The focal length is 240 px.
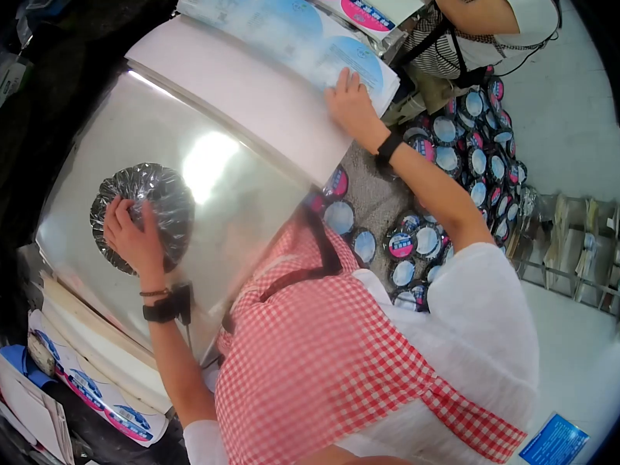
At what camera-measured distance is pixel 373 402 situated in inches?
5.64

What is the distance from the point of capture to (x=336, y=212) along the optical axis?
111.6 centimetres

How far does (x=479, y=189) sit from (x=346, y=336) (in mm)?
1487

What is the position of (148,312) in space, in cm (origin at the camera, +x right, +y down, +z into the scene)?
(-24.7, 12.2, 29.1)

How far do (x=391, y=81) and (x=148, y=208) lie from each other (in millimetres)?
514

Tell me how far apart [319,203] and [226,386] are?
2.936 ft

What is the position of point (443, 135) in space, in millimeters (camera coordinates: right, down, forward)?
(746, -536, 1098)

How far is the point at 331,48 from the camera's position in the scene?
0.348 metres

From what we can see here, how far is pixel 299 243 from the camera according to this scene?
41.4cm

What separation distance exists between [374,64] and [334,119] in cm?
16.6

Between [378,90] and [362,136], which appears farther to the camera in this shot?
[378,90]

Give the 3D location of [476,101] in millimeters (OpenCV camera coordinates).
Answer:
(1011, -786, 1007)

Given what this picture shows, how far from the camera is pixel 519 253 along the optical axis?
165.1 cm

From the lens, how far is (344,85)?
0.362m

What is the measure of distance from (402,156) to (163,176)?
0.372 meters

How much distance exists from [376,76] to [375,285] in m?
0.397

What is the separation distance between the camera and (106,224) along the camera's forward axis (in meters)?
0.268

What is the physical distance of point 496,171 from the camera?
118.9cm

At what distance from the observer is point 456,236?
11.48 inches
